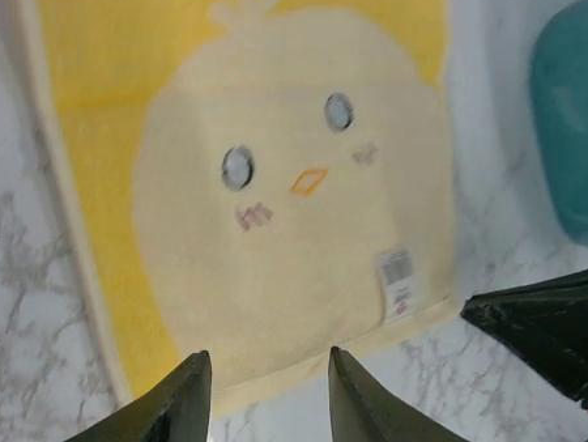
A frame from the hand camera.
hand lateral shift for the small white tag (cm): right: 8.3
sideways move to the yellow towel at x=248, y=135 (cm): left: 1.1
